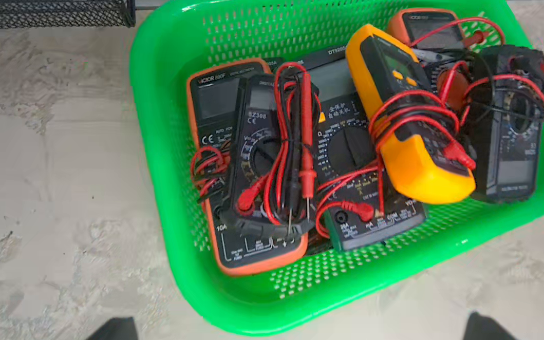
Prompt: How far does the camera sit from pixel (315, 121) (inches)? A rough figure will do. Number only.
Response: 10

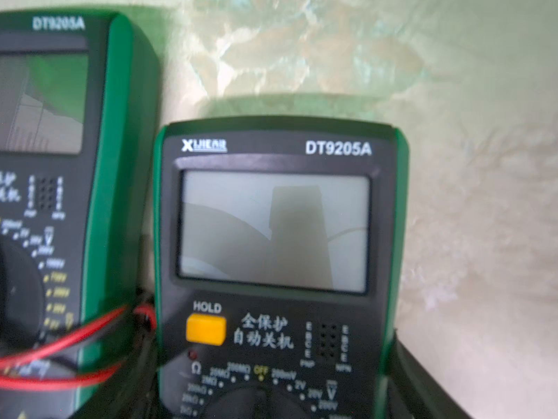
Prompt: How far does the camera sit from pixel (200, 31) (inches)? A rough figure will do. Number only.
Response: 4

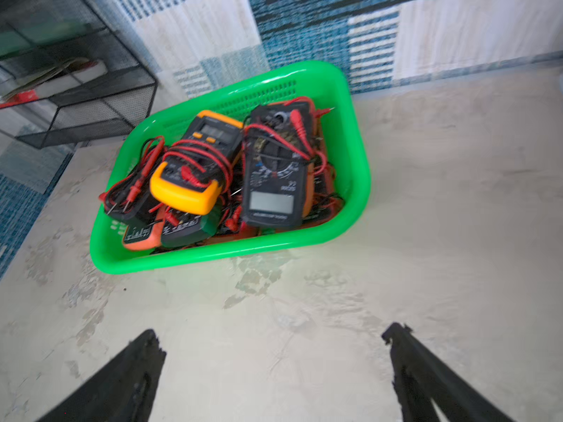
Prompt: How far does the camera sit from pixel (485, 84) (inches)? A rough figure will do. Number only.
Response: 14

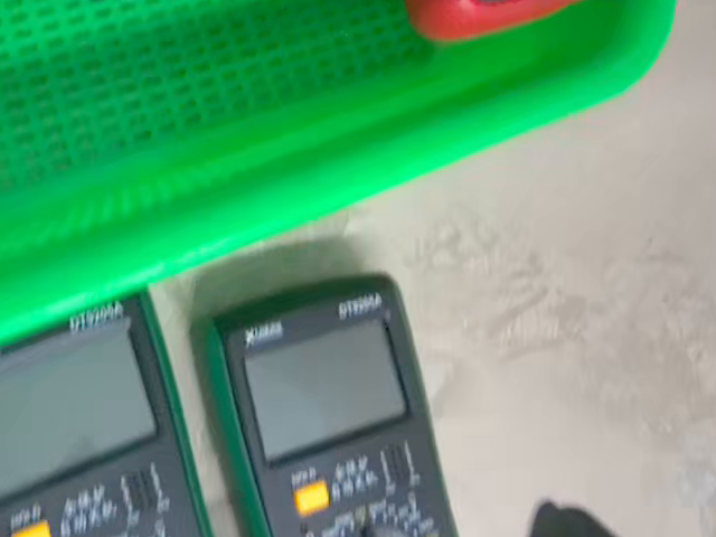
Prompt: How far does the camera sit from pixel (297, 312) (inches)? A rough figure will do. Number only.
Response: 12

